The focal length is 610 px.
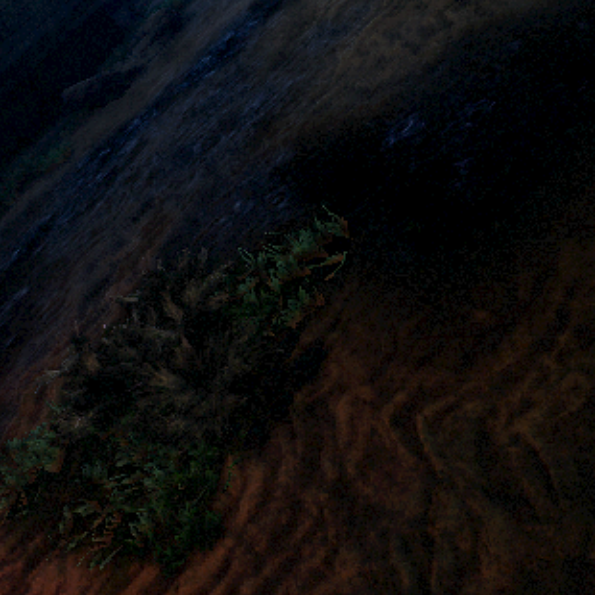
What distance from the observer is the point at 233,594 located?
2.93 meters

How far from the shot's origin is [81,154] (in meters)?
10.8

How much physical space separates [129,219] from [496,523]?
5.88m

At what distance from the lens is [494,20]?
4.98 meters

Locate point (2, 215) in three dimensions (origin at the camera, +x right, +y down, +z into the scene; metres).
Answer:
(-4.62, -1.34, 11.01)

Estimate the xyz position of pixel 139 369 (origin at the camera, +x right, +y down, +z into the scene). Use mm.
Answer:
(-903, 428, 3927)

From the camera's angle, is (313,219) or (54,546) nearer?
(54,546)

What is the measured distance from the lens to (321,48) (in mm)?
7120

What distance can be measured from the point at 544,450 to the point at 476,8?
4.52 m

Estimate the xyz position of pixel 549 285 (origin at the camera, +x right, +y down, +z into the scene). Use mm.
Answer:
(1222, -59, 2789)

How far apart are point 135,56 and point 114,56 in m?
1.80

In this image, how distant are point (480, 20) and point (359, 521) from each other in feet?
14.3

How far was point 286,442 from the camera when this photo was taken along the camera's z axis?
3286 mm

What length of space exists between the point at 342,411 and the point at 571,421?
118 cm

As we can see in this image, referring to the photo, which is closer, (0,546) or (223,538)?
(223,538)

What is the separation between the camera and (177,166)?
7.58 meters

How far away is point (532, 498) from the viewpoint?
2.22 m

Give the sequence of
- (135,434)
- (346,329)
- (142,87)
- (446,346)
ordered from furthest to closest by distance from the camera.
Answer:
(142,87) → (135,434) → (346,329) → (446,346)

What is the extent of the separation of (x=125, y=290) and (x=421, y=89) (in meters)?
3.14

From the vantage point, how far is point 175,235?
5996 millimetres

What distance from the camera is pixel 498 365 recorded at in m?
2.67

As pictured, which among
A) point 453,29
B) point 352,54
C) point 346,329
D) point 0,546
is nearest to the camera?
point 346,329
